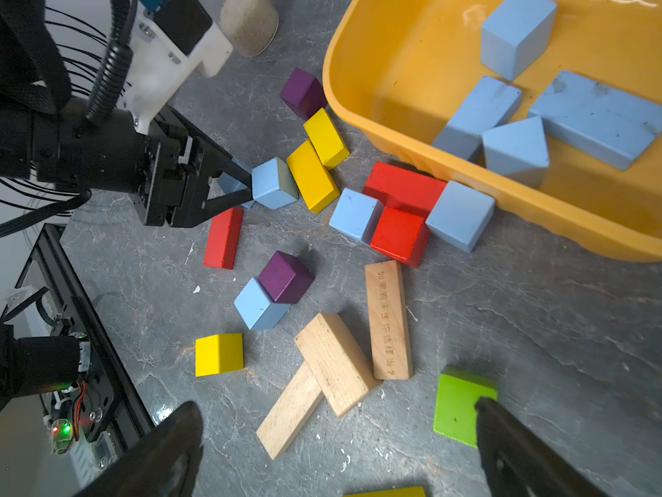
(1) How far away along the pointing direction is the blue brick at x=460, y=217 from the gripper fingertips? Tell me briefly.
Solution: About 10.2 centimeters, forward only.
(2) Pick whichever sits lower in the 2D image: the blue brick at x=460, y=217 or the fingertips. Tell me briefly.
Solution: In the 2D image, the fingertips appear lower than the blue brick at x=460, y=217.
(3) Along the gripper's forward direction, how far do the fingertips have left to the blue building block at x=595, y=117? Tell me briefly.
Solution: Close to 11.4 centimeters.
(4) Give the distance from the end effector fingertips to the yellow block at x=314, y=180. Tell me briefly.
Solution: About 19.0 centimeters straight-line.
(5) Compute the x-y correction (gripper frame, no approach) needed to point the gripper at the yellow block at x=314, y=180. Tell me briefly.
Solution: You'd move 2.3 centimeters left and 2.9 centimeters up.
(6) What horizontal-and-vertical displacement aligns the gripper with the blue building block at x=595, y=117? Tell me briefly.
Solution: It needs 14.5 centimeters right and 8.0 centimeters up.
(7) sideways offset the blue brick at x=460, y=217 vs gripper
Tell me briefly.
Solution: From here, 7.4 centimeters right.
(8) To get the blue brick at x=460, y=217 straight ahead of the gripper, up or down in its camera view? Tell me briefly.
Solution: Go up to aim at the blue brick at x=460, y=217.
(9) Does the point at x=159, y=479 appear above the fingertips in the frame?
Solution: No.
